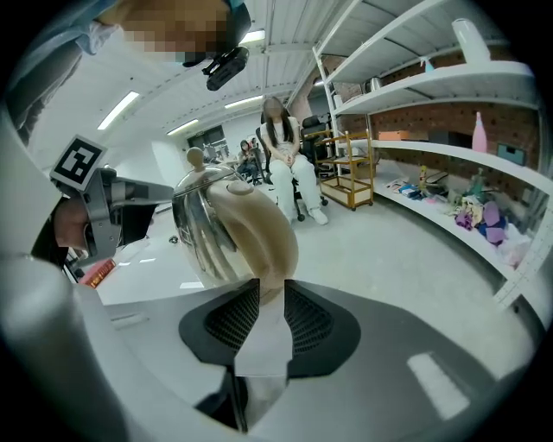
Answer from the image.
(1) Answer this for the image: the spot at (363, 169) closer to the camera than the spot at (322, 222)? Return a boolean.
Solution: false
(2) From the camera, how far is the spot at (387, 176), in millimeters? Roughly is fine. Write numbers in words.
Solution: one thousand one hundred eighty-three millimetres
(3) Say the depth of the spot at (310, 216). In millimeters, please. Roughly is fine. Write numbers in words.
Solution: one thousand two hundred forty-four millimetres
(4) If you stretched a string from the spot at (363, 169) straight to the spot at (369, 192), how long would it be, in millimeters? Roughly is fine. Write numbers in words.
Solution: three hundred seventy-one millimetres
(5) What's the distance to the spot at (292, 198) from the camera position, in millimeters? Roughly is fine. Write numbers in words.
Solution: one thousand one hundred seventeen millimetres
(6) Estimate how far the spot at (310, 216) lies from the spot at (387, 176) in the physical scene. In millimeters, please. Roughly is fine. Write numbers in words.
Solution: one thousand thirty-four millimetres
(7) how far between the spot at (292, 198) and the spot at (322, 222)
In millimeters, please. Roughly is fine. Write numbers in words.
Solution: three hundred twenty-seven millimetres
